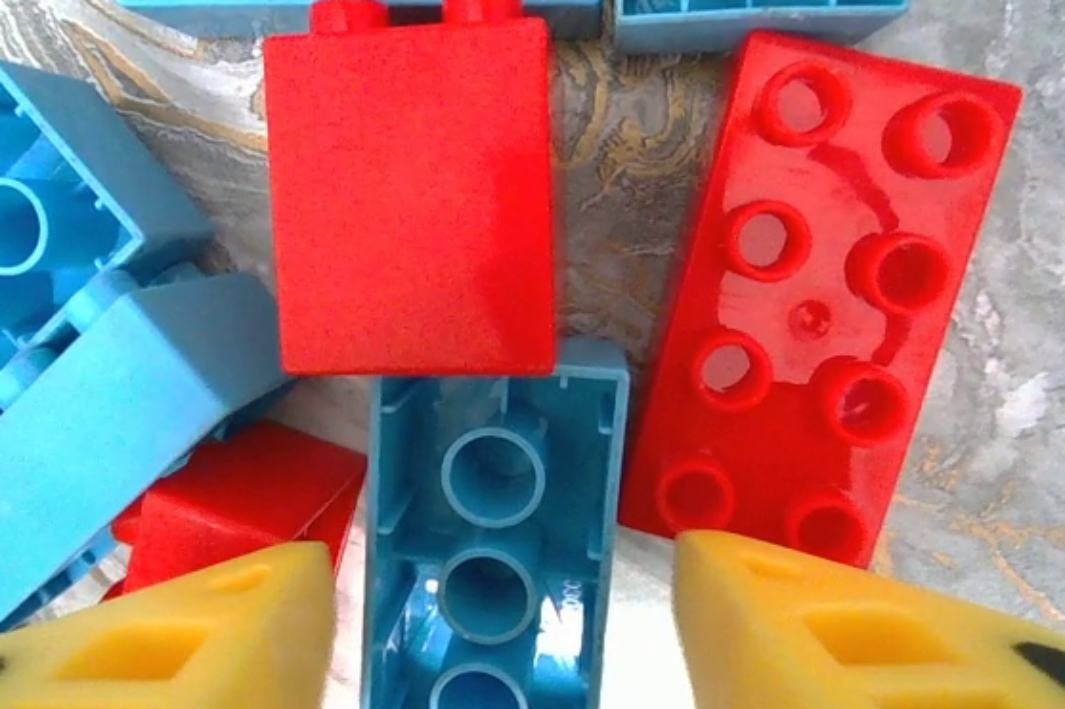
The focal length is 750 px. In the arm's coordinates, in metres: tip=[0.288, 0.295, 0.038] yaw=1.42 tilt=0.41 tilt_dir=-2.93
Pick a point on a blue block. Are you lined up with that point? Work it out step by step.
Blue block: at (496, 471)
Where the gripper would land: (504, 571)
Error right in the picture ≈ -0.002 m
Error up in the picture ≈ 0.010 m
Picture right, in the arm's axes = (cos(yaw), sin(yaw)) = (cos(1.42), sin(1.42)) = (0.150, 0.989)
Picture up, in the arm's axes = (-sin(yaw), cos(yaw)) = (-0.989, 0.150)
Move = error right * picture right + error up * picture up = -0.002 * (0.150, 0.989) + 0.010 * (-0.989, 0.150) = (-0.010, 0.000) m
Target = tip + move = (0.288, 0.295) + (-0.010, 0.000) = (0.278, 0.295) m
Length of the move = sqrt((-0.010)^2 + 0.000^2) = 0.010 m
Lined up (within 0.02 m)? 0.010 < 0.02, so yes
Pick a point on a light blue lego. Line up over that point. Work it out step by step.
Light blue lego: at (173, 354)
Where the gripper would land: (504, 571)
Error right in the picture ≈ -0.039 m
Error up in the picture ≈ 0.029 m
Picture right, in the arm's axes = (cos(yaw), sin(yaw)) = (cos(1.42), sin(1.42)) = (0.150, 0.989)
Picture up, in the arm's axes = (-sin(yaw), cos(yaw)) = (-0.989, 0.150)
Move = error right * picture right + error up * picture up = -0.039 * (0.150, 0.989) + 0.029 * (-0.989, 0.150) = (-0.035, -0.034) m
Target = tip + move = (0.288, 0.295) + (-0.035, -0.034) = (0.253, 0.261) m
Length of the move = sqrt((-0.035)^2 + (-0.034)^2) = 0.049 m
Lined up before the move (within 0.02 m)? 0.049 >= 0.02, so no
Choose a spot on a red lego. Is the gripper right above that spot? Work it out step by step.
Red lego: at (857, 163)
Where the gripper would land: (504, 571)
Error right in the picture ≈ 0.042 m
Error up in the picture ≈ 0.050 m
Picture right, in the arm's axes = (cos(yaw), sin(yaw)) = (cos(1.42), sin(1.42)) = (0.150, 0.989)
Picture up, in the arm's axes = (-sin(yaw), cos(yaw)) = (-0.989, 0.150)
Move = error right * picture right + error up * picture up = 0.042 * (0.150, 0.989) + 0.050 * (-0.989, 0.150) = (-0.043, 0.049) m
Target = tip + move = (0.288, 0.295) + (-0.043, 0.049) = (0.245, 0.344) m
Length of the move = sqrt((-0.043)^2 + 0.049^2) = 0.065 m
Lined up (within 0.02 m)? 0.065 >= 0.02, so no
